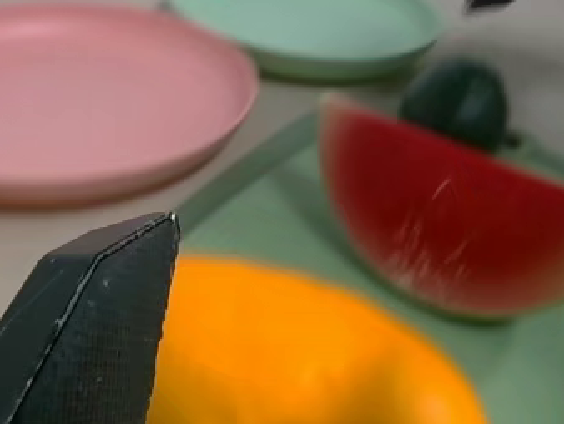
Prompt: Compute the depth of the surface at [164, 231] in camera coordinates.
Response: 0.098 m

Prompt: Compute the depth of the surface at [304, 211] in camera coordinates.
Response: 0.282 m

Prompt: Compute the depth of the surface at [276, 134] in camera coordinates.
Response: 0.330 m

Prompt: Compute the depth of the surface at [449, 393] in camera coordinates.
Response: 0.151 m

Prompt: Compute the depth of the surface at [294, 209] in camera coordinates.
Response: 0.282 m

Prompt: Compute the depth of the surface at [134, 304] in camera coordinates.
Response: 0.085 m

